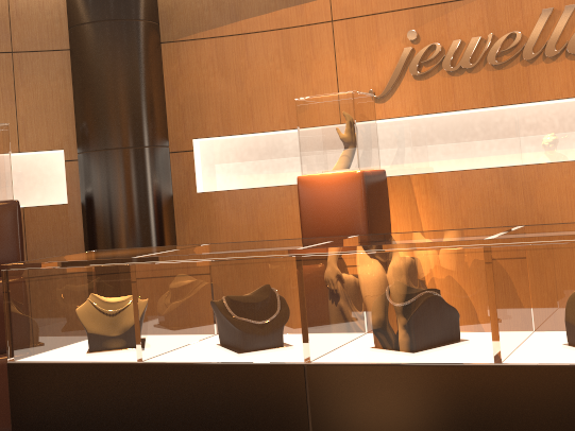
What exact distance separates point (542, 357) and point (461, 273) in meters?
0.33

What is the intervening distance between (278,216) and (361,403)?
3947mm

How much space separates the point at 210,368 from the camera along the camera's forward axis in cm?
326

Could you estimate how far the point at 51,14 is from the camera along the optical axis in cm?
692

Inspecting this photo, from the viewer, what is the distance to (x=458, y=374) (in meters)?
2.90

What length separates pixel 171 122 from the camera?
7021mm

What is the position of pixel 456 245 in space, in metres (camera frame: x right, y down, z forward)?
(0.51, 0.09, 2.89)

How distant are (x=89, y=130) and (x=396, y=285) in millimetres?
3563

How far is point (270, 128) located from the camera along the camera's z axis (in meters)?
6.91

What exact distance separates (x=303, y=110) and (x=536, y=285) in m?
3.38

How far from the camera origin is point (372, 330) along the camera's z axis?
3018mm

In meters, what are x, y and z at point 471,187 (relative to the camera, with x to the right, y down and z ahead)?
(1.24, -0.19, 6.38)

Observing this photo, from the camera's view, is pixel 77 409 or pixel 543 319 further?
pixel 77 409

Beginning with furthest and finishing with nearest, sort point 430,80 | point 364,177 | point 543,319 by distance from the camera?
point 430,80, point 364,177, point 543,319

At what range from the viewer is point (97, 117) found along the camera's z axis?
6.02 m

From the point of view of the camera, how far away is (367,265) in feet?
9.88

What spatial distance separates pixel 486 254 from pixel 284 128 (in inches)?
163

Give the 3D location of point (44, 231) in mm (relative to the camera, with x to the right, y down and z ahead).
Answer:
(-1793, 120, 6923)

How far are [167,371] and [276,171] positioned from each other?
12.2ft

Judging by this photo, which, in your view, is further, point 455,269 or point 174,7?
point 174,7

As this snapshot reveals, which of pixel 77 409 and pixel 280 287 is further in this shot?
pixel 77 409

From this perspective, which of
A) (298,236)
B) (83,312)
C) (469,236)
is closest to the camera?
(469,236)

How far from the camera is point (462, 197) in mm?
6407
